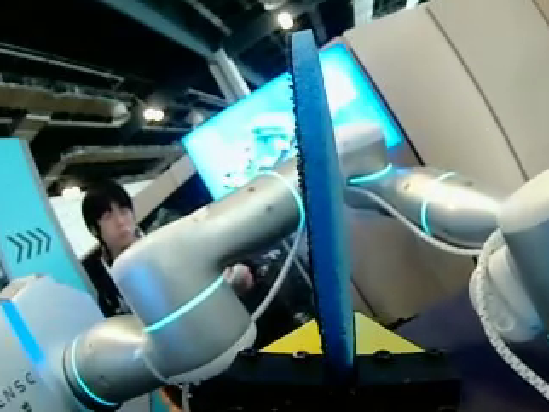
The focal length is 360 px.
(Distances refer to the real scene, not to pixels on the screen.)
The direct distance between the spot at (377, 235) and the spot at (374, 266) works out to 0.7 feet.
The direct distance between the spot at (408, 251) and the spot at (544, 150) works out to 3.9 feet.
The direct distance between the spot at (179, 206) and the spot at (496, 358) works out to 7.6 feet.
The depth of the spot at (374, 266) is 7.2 feet.
In this image, the depth of the spot at (544, 150) is roughly 6.2 feet.
Looking at the spot at (408, 251) and the spot at (481, 368), the one further back is the spot at (408, 251).
The distance between the camera and the spot at (496, 358) comes out to 1.9 feet.
